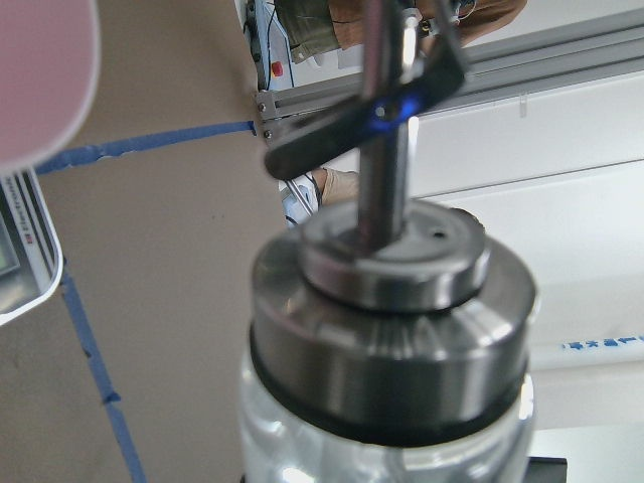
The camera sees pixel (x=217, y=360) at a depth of 37.9 centimetres.
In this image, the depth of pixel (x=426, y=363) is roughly 14.2 centimetres.
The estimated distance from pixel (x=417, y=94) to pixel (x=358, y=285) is 6.4 centimetres.
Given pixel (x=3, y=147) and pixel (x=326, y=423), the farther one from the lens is pixel (x=326, y=423).
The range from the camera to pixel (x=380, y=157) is 15.4 centimetres.
